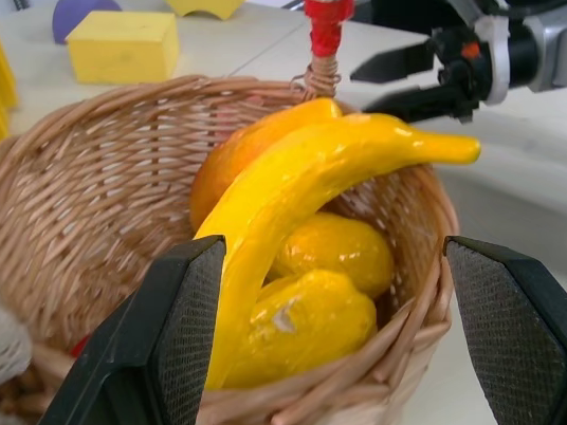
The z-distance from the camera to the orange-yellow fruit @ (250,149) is 22.4 centimeters.
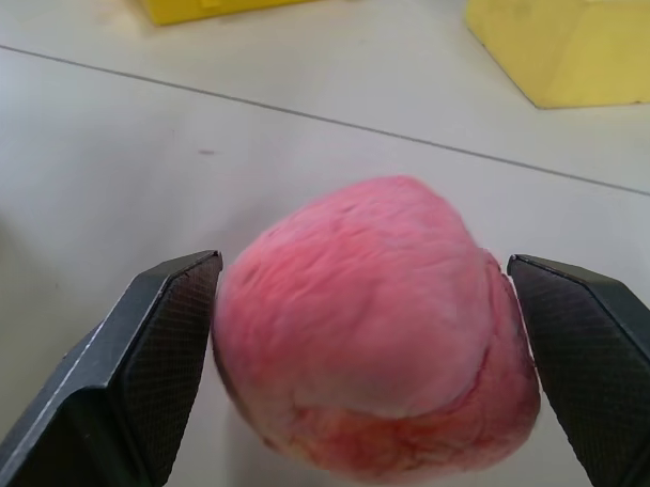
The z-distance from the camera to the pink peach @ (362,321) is 6.5 centimeters.
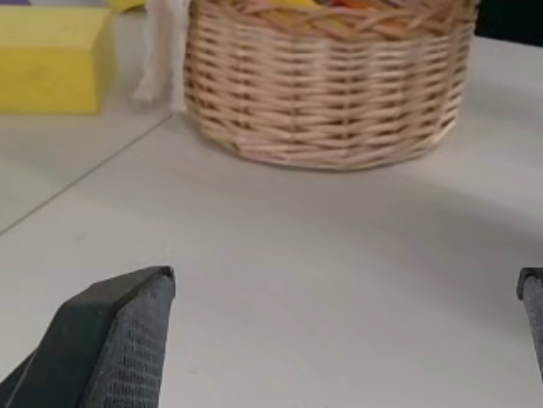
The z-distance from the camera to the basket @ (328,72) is 39.4 centimeters.
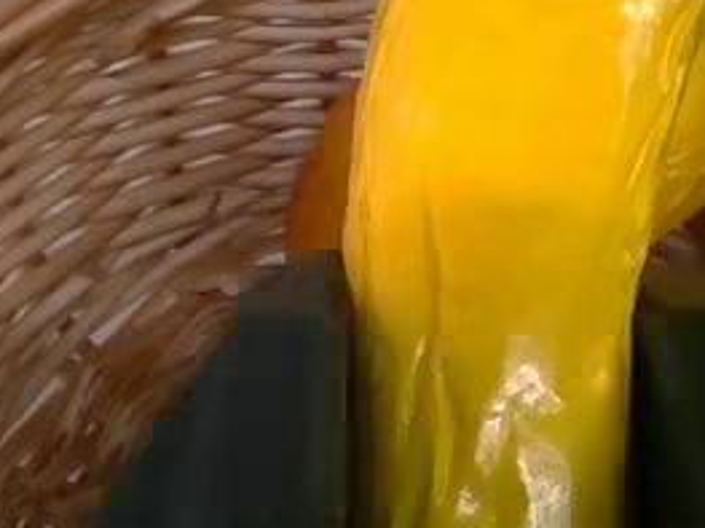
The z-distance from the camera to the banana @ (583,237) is 7.7 centimeters.
